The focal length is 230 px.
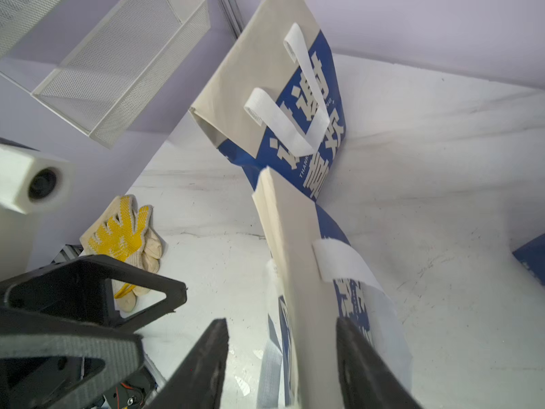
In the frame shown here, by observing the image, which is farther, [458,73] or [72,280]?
[458,73]

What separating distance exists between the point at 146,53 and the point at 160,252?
0.408m

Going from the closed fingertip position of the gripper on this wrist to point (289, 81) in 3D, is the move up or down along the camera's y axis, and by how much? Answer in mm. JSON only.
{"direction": "up", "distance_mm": 192}

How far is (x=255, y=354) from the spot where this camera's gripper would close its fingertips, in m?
0.315

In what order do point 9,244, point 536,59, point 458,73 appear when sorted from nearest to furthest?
point 9,244, point 536,59, point 458,73

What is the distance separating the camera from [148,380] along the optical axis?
393 mm

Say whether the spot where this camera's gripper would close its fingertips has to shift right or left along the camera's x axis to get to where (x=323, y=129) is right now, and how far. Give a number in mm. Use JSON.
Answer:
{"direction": "right", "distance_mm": 72}

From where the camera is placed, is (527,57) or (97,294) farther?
(527,57)

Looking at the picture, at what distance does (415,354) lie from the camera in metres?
0.301

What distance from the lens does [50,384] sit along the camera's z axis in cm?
14.4

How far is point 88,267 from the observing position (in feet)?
0.585

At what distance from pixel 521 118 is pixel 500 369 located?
351mm

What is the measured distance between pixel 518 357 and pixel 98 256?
461mm

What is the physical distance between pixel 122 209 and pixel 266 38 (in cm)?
48.1

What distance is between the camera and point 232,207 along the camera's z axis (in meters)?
0.469

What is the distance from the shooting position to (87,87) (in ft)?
1.503

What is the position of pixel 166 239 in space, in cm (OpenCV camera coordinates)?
(-22.4, 6.9, 49.3)

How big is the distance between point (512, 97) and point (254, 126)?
0.450m

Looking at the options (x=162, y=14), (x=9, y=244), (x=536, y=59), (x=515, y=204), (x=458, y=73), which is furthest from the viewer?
(x=162, y=14)

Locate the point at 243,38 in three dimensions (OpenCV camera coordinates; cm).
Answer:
(-2.9, -15.6, 22.9)

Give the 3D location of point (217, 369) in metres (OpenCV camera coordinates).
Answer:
(-0.020, 0.055, 0.083)

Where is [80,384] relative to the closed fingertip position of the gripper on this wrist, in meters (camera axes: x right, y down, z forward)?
(-0.091, 0.028, 0.013)

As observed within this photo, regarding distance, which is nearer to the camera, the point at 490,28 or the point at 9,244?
the point at 9,244

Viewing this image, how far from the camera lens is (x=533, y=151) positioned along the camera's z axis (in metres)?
0.335

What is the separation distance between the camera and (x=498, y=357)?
27.5 centimetres

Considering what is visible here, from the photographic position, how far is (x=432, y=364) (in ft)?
0.958

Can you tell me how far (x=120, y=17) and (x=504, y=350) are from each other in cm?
79.7
